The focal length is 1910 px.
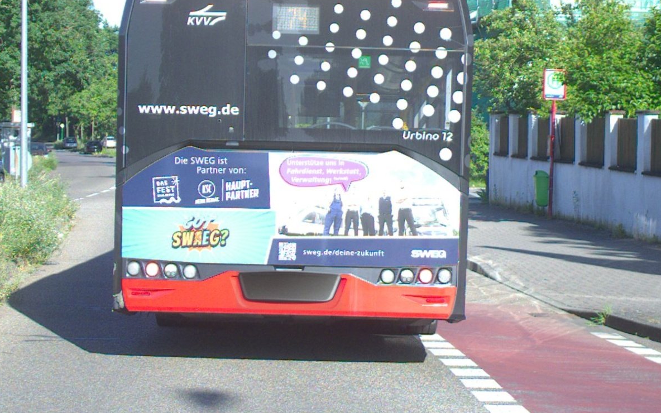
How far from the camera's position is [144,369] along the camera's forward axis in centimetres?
1376

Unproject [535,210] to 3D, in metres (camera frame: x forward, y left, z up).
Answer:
(41.95, -4.48, -0.09)

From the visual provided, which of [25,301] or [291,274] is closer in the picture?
[291,274]

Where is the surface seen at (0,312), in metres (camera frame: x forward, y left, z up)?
(17.19, 2.97, -0.95)

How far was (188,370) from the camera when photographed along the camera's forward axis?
1379 cm

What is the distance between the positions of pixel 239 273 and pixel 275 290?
0.92 feet

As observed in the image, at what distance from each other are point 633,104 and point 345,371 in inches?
835

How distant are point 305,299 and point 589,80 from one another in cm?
2245

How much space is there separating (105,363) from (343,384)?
1.88 metres

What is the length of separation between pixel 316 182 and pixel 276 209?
331mm

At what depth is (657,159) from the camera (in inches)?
1258

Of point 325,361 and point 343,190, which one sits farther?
point 325,361

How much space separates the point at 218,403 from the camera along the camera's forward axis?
1216 centimetres

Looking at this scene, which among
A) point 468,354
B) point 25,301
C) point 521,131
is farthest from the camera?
point 521,131

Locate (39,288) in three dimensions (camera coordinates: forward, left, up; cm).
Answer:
(2058, 314, -88)

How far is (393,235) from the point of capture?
13307 mm

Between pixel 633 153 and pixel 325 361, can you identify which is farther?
pixel 633 153

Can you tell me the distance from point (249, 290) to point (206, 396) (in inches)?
42.4

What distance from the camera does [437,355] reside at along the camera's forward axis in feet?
50.4

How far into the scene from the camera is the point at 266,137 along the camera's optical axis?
13276mm

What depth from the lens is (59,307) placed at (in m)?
18.5

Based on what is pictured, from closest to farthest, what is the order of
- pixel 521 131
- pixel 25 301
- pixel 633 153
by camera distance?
1. pixel 25 301
2. pixel 633 153
3. pixel 521 131

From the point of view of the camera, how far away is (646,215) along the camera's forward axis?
32921mm
